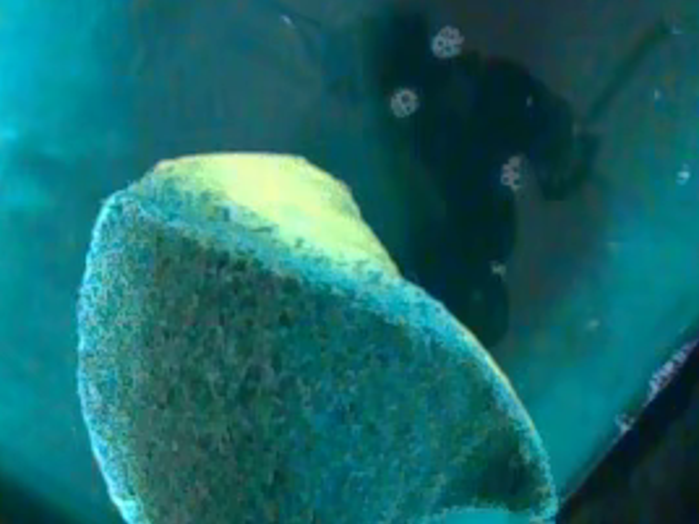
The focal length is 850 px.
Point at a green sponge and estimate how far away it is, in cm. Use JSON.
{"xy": [303, 413], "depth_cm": 7.7}
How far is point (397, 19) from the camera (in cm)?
16.2
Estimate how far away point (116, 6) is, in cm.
16.9
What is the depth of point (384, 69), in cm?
16.5
